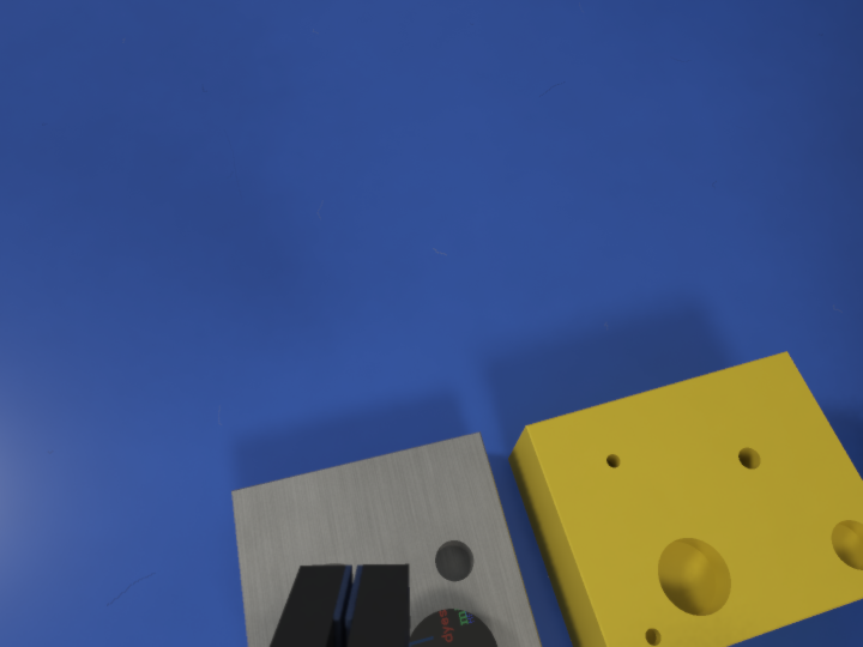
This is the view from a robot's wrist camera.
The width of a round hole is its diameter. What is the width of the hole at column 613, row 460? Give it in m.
0.005 m

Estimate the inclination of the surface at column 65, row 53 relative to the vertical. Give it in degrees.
90 degrees

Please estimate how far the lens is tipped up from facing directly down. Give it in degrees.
26 degrees

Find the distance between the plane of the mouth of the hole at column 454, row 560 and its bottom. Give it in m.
0.017 m

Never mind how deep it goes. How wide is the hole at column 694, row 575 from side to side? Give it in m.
0.023 m

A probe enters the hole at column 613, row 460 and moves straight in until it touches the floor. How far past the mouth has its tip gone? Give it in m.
0.009 m

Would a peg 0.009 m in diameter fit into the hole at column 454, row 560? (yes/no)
yes

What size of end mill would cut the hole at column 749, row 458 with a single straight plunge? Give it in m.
0.007 m

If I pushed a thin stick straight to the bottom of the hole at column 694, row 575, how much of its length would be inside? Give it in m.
0.011 m

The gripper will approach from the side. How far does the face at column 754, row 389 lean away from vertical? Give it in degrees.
90 degrees

